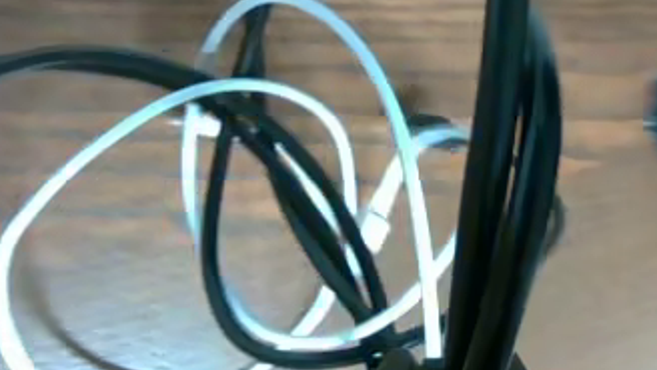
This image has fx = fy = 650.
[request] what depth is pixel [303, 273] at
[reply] About 26.8 centimetres
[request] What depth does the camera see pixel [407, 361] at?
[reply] About 8.8 centimetres
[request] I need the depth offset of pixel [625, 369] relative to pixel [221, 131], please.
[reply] About 7.2 centimetres
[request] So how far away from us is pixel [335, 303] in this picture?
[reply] About 27.2 centimetres
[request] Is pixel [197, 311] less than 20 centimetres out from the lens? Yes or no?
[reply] No
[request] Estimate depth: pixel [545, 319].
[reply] About 30.6 centimetres
